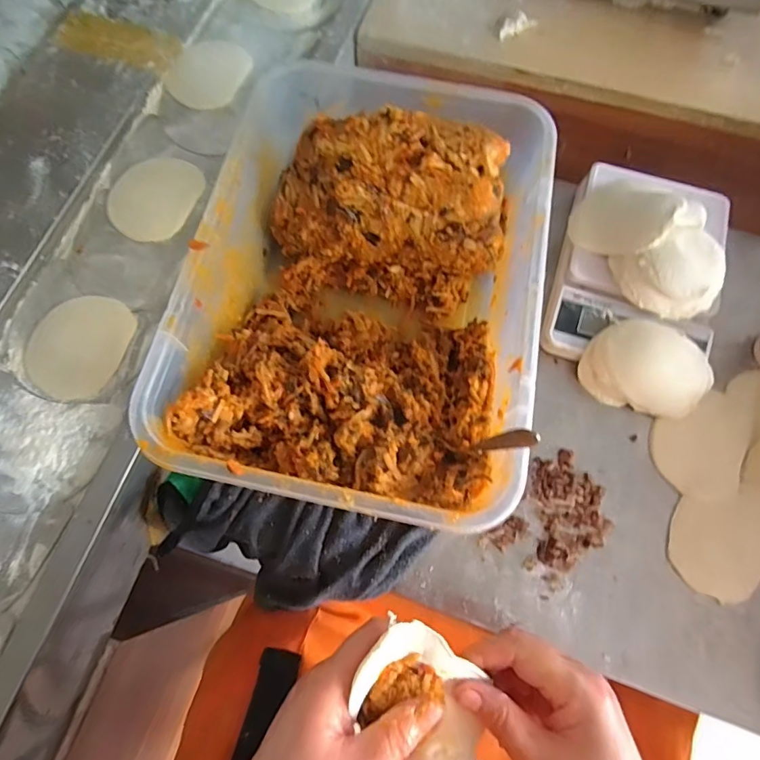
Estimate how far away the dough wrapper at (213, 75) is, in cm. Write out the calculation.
Opposite edges: (164, 75), (249, 75)
Actual span: about 9.8 cm
Apparent span = 249 - 164 = 85 px
Focal length: about 480 px
Depth = focal length * actual span / apparent span = 480 * 9.8 / 85 = 55.3 cm
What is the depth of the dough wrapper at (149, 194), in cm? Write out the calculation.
Opposite edges: (108, 194), (202, 194)
Actual span: about 9.9 cm
Apparent span = 202 - 108 = 94 px
Depth = focal length * actual span / apparent span = 480 * 9.9 / 94 = 50.6 cm
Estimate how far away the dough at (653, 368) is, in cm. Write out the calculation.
Opposite edges: (576, 371), (713, 371)
Actual span: about 13.0 cm
Apparent span = 713 - 576 = 137 px
Depth = focal length * actual span / apparent span = 480 * 13.0 / 137 = 45.5 cm
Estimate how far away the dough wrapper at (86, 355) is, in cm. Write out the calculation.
Opposite edges: (101, 296), (51, 399)
Actual span: about 10.7 cm
Apparent span = sqrt((101 - 51)^2 + (399 - 296)^2) = 114 px
Depth = focal length * actual span / apparent span = 480 * 10.7 / 114 = 45.1 cm
